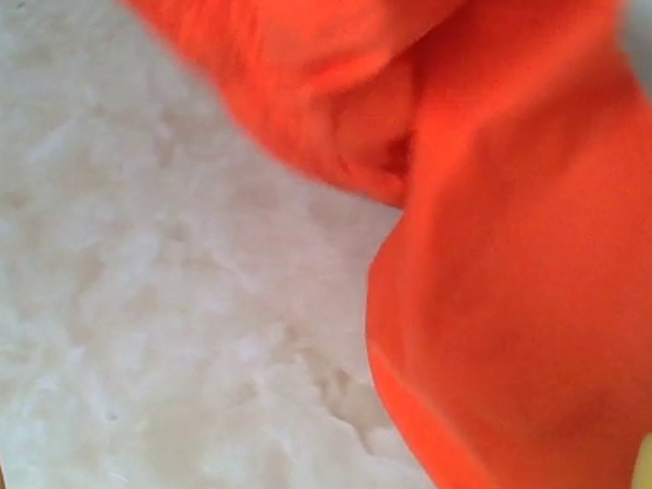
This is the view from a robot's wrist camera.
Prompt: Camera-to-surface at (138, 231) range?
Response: The range from the camera to the surface at (138, 231) is 40 cm.

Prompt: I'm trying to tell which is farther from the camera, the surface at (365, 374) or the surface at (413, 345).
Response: Of the surface at (365, 374) and the surface at (413, 345), the one with the larger depth is the surface at (365, 374).

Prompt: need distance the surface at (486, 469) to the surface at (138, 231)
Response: The direct distance between the surface at (486, 469) and the surface at (138, 231) works out to 24 cm.

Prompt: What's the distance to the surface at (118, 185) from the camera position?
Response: In this image, the depth of the surface at (118, 185) is roughly 42 cm.

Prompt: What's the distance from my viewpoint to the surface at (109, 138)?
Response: The scene depth at the surface at (109, 138) is 44 cm.

